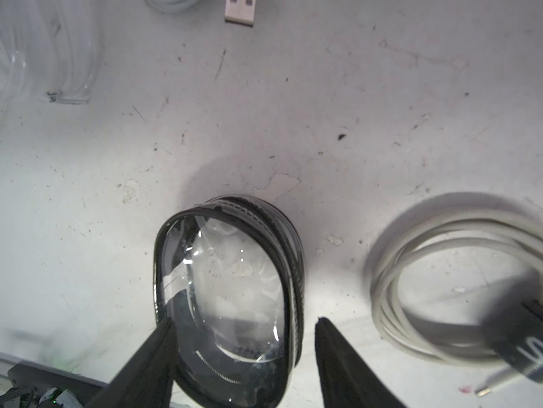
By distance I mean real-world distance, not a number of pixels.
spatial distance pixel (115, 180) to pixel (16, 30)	7.8 cm
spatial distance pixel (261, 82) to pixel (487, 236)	11.6 cm
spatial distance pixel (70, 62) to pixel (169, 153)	6.3 cm
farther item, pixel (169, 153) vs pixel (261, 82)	Pixel (169, 153)
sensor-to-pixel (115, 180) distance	14.1 cm
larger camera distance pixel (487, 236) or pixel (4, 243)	Pixel (4, 243)
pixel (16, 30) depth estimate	9.2 cm
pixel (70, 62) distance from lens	10.5 cm
